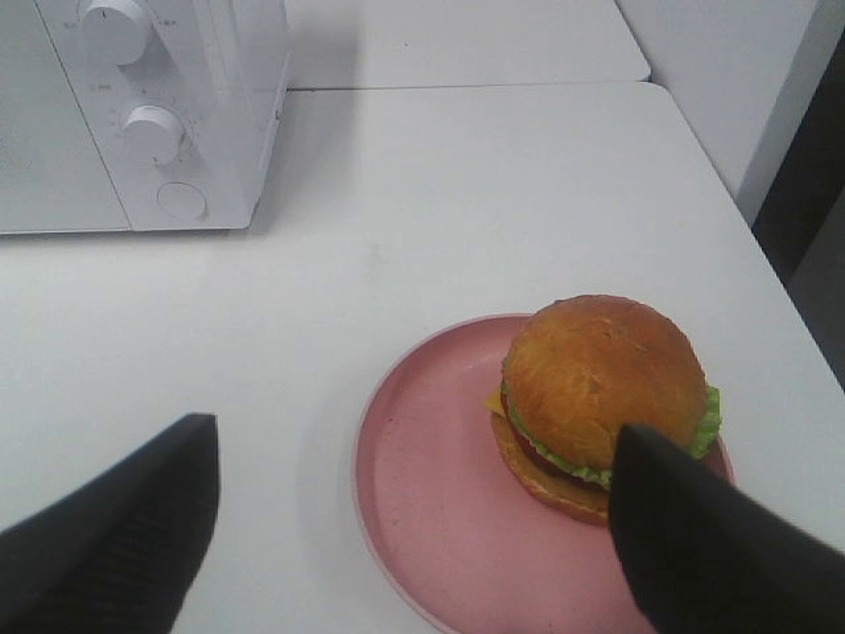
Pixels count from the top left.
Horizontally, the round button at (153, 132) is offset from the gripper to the left.
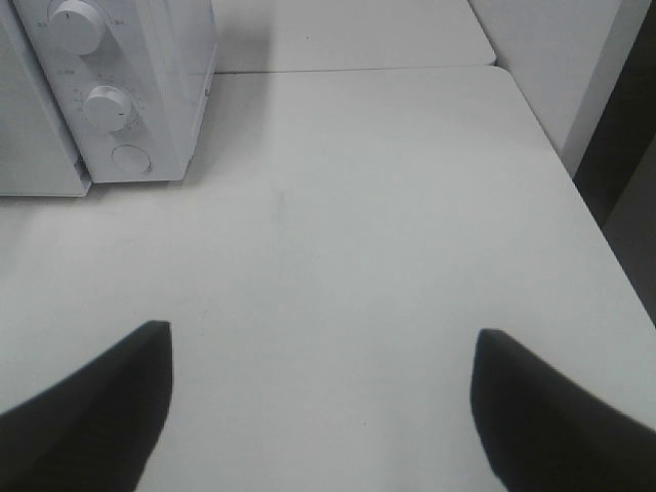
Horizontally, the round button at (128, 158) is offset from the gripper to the left.
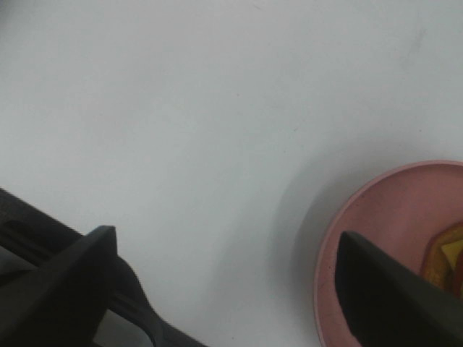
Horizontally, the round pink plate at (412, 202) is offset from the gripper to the right.
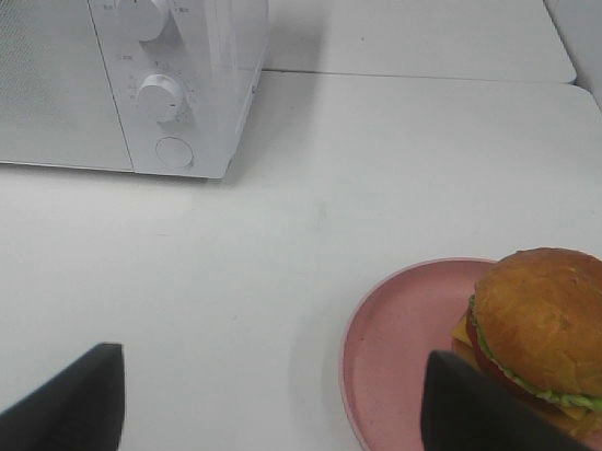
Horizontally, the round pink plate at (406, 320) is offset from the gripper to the right.
